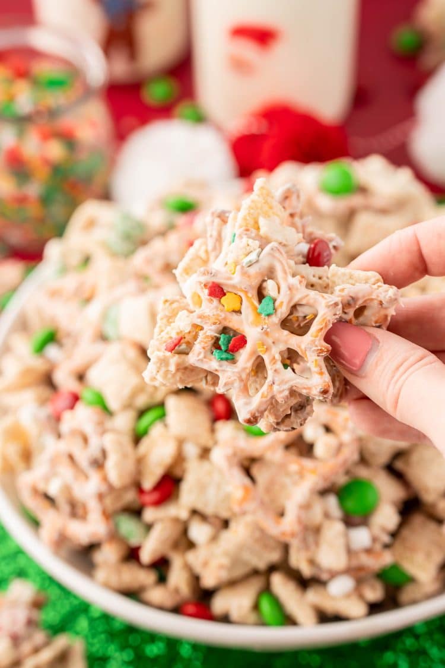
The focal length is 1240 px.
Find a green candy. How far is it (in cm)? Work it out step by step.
Location: (358, 497)
Edge pixels: (338, 498), (379, 495)
Apparent size = √((379 - 338)² + (498 - 495)²) = 41 px
Actual size ≈ 1.4 cm
Depth = focal length × actual size / apparent size = 1240 × 1.4 / 41 = 42.3 cm
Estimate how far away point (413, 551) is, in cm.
41.0
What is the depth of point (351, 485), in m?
0.411
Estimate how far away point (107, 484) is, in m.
0.405
